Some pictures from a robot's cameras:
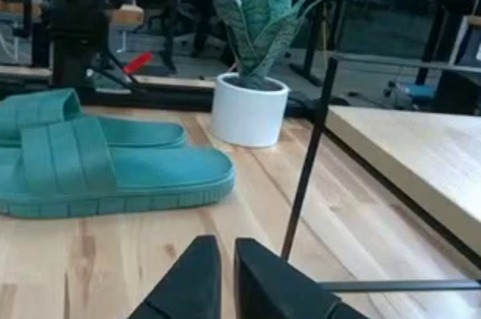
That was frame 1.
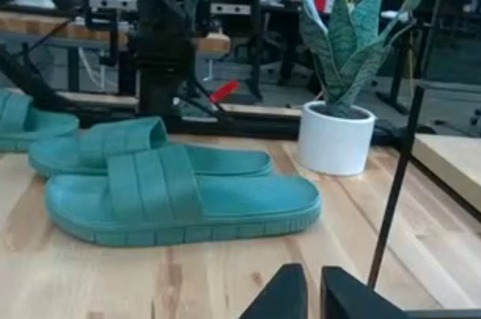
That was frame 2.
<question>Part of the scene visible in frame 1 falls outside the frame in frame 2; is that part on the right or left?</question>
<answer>right</answer>
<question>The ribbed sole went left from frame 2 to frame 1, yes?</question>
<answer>yes</answer>
